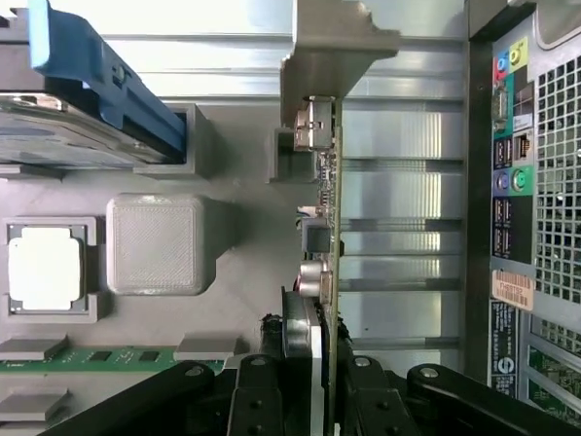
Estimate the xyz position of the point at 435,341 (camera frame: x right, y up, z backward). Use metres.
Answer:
(0.097, -0.083, -0.257)

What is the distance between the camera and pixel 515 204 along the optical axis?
0.217 m

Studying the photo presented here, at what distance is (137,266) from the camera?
0.342 ft

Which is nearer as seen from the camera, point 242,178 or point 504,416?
point 504,416

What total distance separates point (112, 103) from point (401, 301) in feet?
0.692

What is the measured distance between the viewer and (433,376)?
101 mm

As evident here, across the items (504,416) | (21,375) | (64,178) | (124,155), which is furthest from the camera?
(64,178)

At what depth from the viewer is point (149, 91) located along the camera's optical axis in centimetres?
14.9

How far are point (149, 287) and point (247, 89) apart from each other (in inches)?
7.02

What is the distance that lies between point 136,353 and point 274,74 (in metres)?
0.198

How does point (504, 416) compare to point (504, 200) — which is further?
point (504, 200)

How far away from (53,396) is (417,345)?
238 millimetres

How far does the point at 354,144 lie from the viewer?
0.830ft

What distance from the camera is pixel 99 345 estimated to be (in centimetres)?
24.3

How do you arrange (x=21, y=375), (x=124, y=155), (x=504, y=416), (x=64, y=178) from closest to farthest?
(x=504, y=416), (x=124, y=155), (x=21, y=375), (x=64, y=178)

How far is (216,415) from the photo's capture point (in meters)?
0.096

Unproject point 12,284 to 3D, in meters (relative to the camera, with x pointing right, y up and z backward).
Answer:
(-0.167, -0.040, -0.224)

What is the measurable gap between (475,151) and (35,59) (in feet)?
0.756

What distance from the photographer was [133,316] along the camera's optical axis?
0.244 m

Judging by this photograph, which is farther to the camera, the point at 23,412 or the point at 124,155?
the point at 23,412

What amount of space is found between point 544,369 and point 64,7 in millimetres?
369

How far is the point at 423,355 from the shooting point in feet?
0.843

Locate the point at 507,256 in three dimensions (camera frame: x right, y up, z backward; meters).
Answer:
(0.127, -0.022, -0.224)
